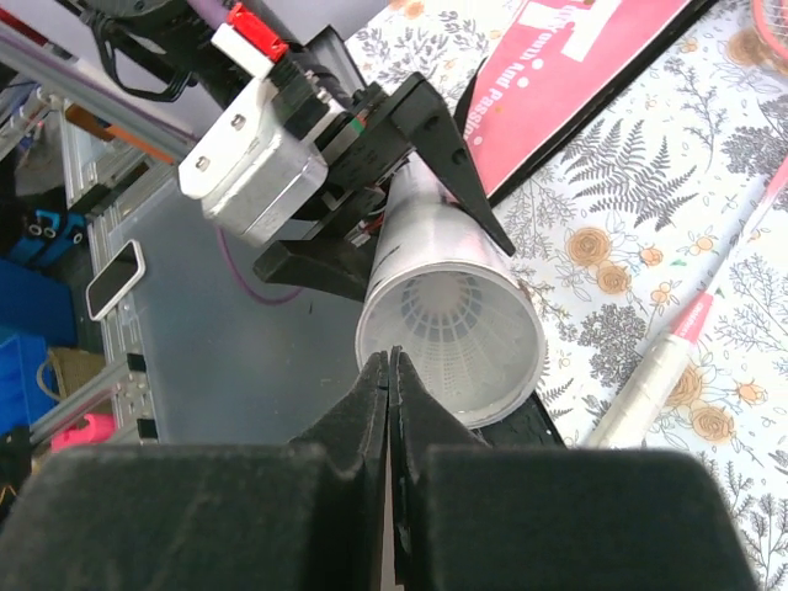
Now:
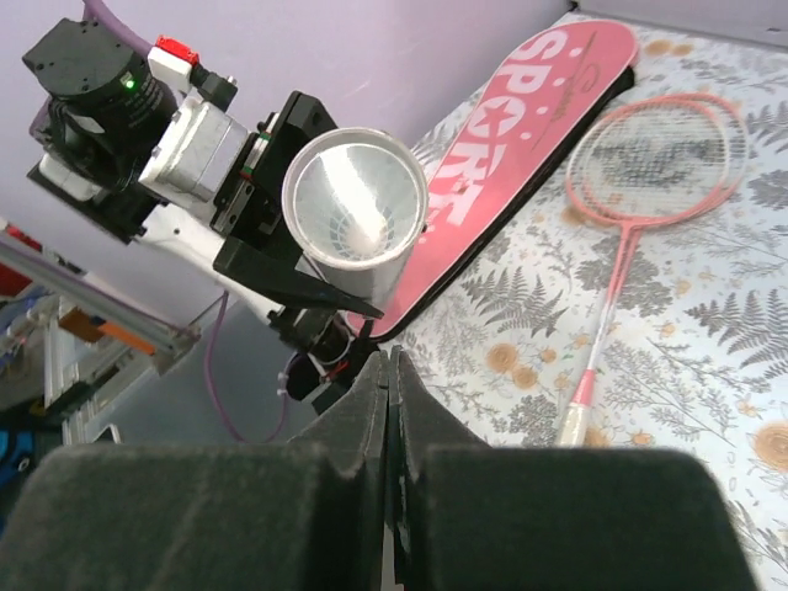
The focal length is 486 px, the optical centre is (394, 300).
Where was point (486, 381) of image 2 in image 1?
[562, 273]
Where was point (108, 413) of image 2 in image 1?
[131, 224]
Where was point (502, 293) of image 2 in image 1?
[608, 156]
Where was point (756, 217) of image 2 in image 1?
out of view
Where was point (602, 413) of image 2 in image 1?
[706, 347]
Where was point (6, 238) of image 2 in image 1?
out of view
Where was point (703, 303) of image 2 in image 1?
out of view
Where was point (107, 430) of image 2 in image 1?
[129, 245]
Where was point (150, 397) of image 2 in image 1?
[172, 215]
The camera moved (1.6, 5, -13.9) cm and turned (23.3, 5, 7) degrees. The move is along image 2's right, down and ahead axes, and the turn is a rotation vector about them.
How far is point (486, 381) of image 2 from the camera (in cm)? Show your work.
Match in image 1: (562, 273)
Lens distortion: small
Corrected for the turn = (562, 273) rotated by (-23.3, -5, -7) degrees = (531, 457)
Parallax in y = 457 - 381 = 76 px
Pixels from centre = 457 - 300 = 157 px
Depth = (focal length * move down - pixels from centre * move ahead) / parallax = (486 * 5 - 157 * (-13.9)) / 76 = (2430 - (-2182.3)) / 76 = 4612.3 / 76 = 60.7 cm
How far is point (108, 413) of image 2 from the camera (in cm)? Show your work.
Match in image 1: (131, 224)
Lens distortion: small
Corrected for the turn = (131, 224) rotated by (-23.3, -5, -7) degrees = (67, 465)
Parallax in y = 465 - 413 = 52 px
Pixels from centre = 465 - 300 = 165 px
Depth = (focal length * move down - pixels from centre * move ahead) / parallax = (486 * 5 - 165 * (-13.9)) / 52 = (2430 - (-2293.5)) / 52 = 4723.5 / 52 = 90.8 cm
